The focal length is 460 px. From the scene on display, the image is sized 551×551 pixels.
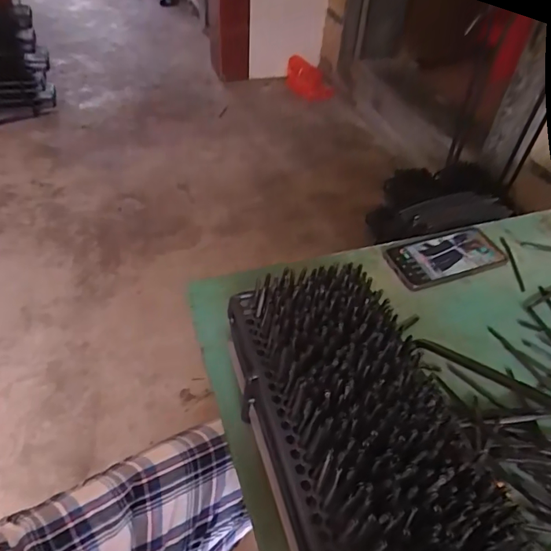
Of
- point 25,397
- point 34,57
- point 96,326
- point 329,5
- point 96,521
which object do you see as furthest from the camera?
point 329,5

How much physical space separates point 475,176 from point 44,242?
1447 mm

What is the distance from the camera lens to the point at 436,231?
2.231ft

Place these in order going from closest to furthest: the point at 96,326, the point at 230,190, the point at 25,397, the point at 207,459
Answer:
1. the point at 207,459
2. the point at 25,397
3. the point at 96,326
4. the point at 230,190

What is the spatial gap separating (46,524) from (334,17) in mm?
2703

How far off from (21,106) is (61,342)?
4.607 ft

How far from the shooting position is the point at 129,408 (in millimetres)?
1121

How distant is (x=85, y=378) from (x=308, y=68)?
1.86 metres

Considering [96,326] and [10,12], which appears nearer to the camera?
[96,326]

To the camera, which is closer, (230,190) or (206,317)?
(206,317)

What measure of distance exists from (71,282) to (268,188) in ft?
2.40

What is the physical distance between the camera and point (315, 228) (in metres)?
1.67

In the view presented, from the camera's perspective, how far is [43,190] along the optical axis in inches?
70.29

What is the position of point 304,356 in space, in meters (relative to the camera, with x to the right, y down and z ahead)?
(0.023, 0.065, 0.370)

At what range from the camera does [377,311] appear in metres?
0.41

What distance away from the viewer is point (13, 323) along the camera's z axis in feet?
4.27

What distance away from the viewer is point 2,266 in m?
1.44

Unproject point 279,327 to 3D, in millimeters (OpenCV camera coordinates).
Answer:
(4, 44, 395)

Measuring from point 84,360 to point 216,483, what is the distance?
888 millimetres

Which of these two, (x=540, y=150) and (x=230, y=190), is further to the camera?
(x=230, y=190)

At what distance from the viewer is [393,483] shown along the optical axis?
0.30 meters

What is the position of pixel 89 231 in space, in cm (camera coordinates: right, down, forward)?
(-62.9, -14.8, 157.2)

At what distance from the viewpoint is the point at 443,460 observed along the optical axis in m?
0.32
